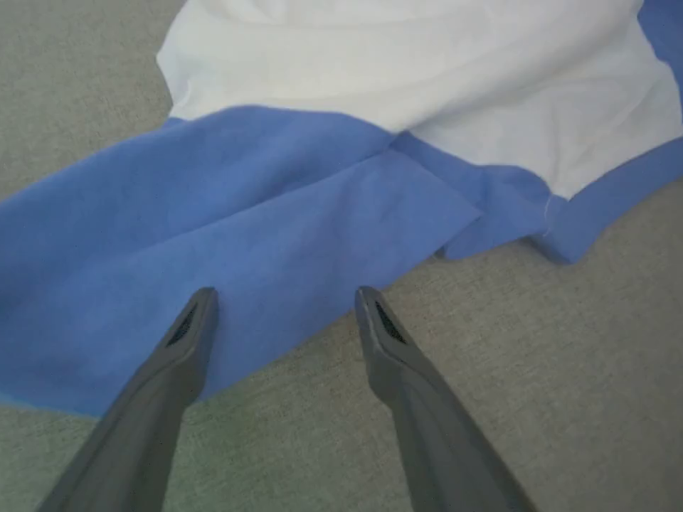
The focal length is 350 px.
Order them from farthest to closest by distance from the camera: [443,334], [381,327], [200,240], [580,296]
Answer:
[580,296], [443,334], [200,240], [381,327]

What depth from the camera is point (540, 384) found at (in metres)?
0.14

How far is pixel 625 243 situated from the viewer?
0.587 feet

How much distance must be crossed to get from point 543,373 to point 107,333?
0.16 m

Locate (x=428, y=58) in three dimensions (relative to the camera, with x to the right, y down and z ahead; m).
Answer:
(0.042, -0.096, 0.174)

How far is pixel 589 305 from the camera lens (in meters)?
0.16

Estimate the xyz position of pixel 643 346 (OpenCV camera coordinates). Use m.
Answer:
(0.129, 0.039, 0.162)

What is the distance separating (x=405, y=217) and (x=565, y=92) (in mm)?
134

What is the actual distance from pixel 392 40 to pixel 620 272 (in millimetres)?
152

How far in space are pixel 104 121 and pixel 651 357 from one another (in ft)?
0.88

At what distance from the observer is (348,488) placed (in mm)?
118

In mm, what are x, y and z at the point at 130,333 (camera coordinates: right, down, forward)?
(-71, 26, 111)

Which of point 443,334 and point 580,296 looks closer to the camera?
point 443,334

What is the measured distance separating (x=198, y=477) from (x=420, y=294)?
0.334 feet

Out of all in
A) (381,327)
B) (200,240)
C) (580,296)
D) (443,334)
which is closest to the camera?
(381,327)

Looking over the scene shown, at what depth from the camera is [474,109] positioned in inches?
6.94

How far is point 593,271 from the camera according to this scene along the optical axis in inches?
6.65

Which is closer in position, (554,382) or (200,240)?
(200,240)

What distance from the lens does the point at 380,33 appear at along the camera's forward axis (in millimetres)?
172

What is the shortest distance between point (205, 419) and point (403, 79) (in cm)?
16.6

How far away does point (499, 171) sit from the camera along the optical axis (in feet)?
0.54

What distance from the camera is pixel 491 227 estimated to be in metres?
0.15
